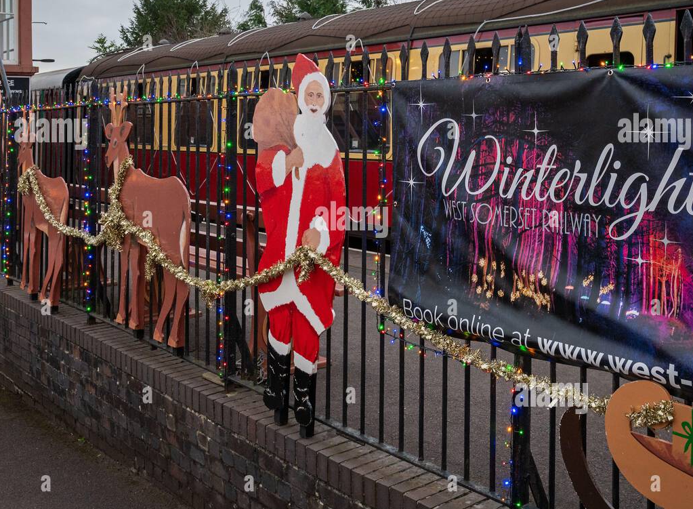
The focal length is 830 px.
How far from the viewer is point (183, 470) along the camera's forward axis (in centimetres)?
508

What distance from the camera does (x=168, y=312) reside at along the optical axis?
5.61m

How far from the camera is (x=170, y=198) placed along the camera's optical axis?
216 inches

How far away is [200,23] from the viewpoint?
5241cm

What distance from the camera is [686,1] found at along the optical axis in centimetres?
770

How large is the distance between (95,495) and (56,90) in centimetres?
343

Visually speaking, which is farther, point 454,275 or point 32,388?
point 32,388

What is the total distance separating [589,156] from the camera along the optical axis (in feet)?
9.35

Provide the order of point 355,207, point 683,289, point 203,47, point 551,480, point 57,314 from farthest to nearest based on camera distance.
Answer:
point 203,47 → point 57,314 → point 355,207 → point 551,480 → point 683,289

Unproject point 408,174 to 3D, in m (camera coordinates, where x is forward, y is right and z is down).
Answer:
(3.62, 0.27, -0.35)

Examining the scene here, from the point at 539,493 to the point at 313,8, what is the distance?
3976 centimetres

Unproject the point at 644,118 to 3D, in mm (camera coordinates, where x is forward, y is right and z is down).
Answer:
(2684, 965, -438)

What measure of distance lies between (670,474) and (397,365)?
3.24 m

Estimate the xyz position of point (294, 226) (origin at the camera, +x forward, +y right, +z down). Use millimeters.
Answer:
(4224, -265, -141)

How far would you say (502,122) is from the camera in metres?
3.16

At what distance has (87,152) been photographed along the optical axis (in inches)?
255

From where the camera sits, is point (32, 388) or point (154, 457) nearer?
point (154, 457)

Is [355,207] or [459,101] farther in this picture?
[355,207]

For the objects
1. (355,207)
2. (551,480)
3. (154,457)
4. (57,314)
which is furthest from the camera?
(57,314)

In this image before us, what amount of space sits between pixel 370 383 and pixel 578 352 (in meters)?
2.64

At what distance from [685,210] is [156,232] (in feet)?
12.5

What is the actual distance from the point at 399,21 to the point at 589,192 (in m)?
8.66

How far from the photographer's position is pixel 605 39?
8312 mm
